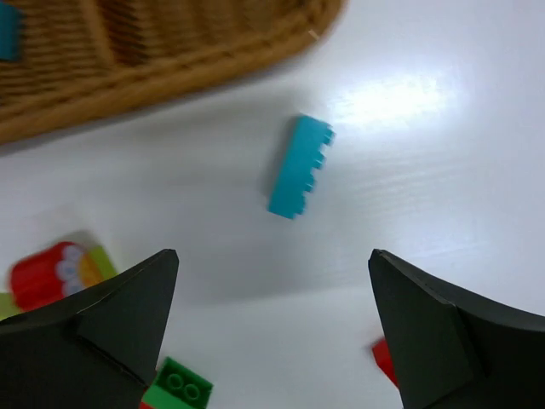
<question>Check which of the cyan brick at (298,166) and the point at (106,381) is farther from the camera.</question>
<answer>The cyan brick at (298,166).</answer>
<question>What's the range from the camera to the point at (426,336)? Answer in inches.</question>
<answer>3.7 in.</answer>
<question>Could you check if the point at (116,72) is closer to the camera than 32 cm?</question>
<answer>Yes.</answer>
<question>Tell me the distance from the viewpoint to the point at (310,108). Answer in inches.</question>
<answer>8.9 in.</answer>
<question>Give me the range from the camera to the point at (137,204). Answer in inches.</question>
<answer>9.8 in.</answer>
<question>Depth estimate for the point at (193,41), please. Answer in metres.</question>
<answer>0.212 m.</answer>
